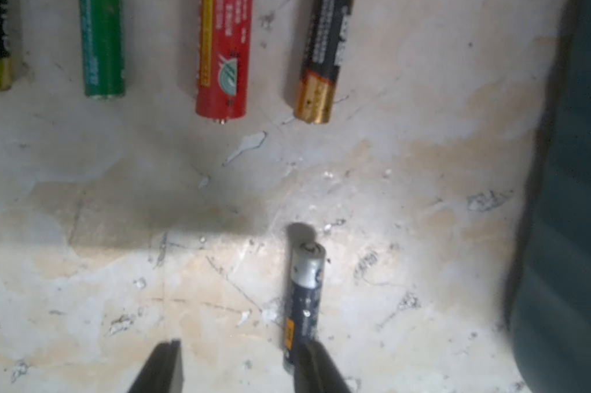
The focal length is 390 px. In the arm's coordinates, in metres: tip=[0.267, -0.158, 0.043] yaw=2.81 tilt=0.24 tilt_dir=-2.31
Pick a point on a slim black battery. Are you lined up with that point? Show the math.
Slim black battery: pixel (306, 267)
Where the gripper would land: (239, 283)
Error right in the picture ≈ 0.020 m
Error up in the picture ≈ 0.009 m
Picture right, in the arm's axes = (cos(yaw), sin(yaw)) = (cos(2.81), sin(2.81)) = (-0.946, 0.326)
Picture up, in the arm's axes = (-sin(yaw), cos(yaw)) = (-0.326, -0.946)
Move = error right × picture right + error up × picture up = 0.020 × (-0.946, 0.326) + 0.009 × (-0.326, -0.946) = (-0.022, -0.002) m
Target = tip + move = (0.267, -0.158) + (-0.022, -0.002) = (0.245, -0.160) m
Distance to move = √((-0.022)² + (-0.002)²) = 0.022 m
Lined up (within 0.02 m)? 0.022 ≥ 0.02, so no
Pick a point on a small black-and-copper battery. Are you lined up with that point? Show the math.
Small black-and-copper battery: pixel (333, 3)
Where the gripper would land: (239, 283)
Error right in the picture ≈ 0.024 m
Error up in the picture ≈ 0.079 m
Picture right, in the arm's axes = (cos(yaw), sin(yaw)) = (cos(2.81), sin(2.81)) = (-0.946, 0.326)
Picture up, in the arm's axes = (-sin(yaw), cos(yaw)) = (-0.326, -0.946)
Move = error right × picture right + error up × picture up = 0.024 × (-0.946, 0.326) + 0.079 × (-0.326, -0.946) = (-0.048, -0.067) m
Target = tip + move = (0.267, -0.158) + (-0.048, -0.067) = (0.219, -0.225) m
Distance to move = √((-0.048)² + (-0.067)²) = 0.082 m
Lined up (within 0.02 m)? 0.082 ≥ 0.02, so no
